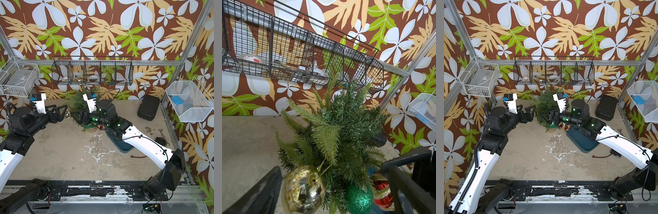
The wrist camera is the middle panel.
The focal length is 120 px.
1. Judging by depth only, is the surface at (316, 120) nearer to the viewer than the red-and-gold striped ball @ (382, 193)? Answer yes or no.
yes
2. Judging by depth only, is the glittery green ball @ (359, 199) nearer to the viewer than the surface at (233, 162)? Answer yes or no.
yes
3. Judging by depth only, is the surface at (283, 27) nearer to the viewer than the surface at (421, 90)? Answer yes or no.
yes
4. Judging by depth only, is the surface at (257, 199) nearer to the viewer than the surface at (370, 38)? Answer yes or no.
yes
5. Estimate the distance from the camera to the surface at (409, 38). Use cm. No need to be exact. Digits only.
61
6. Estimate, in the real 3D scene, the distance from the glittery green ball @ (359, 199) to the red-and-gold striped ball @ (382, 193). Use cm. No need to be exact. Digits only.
6
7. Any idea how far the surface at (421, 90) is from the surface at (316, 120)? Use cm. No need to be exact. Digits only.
79
